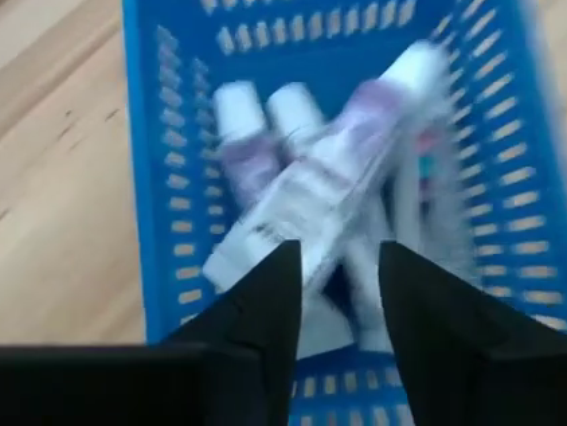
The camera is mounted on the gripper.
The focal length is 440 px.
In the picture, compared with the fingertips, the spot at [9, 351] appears lower.
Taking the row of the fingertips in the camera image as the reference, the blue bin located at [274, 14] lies above it.
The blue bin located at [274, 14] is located 0.099 meters from the end effector's fingertips.
